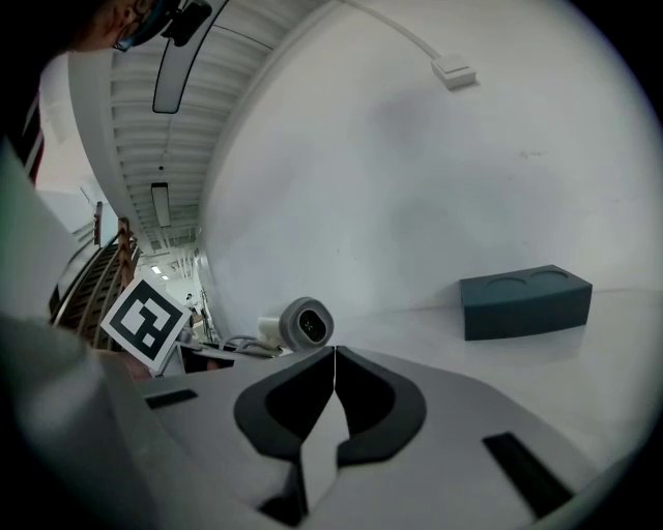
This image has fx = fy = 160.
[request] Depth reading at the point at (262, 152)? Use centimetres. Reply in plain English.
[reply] About 67.7 cm.
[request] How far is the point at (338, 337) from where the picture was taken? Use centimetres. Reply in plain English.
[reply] The camera is 40.7 cm from the point at (338, 337).
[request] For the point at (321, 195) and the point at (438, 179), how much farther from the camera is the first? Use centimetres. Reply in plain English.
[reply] About 21.3 cm.
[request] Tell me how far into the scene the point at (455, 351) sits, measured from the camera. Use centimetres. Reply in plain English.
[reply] About 20.6 cm from the camera.
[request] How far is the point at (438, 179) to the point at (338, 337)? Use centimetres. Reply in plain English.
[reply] roughly 47.7 cm
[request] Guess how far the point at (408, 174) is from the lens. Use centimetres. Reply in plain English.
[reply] I'd say 33.8 cm.
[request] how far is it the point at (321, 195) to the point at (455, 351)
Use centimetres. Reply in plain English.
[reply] Just about 55.6 cm.
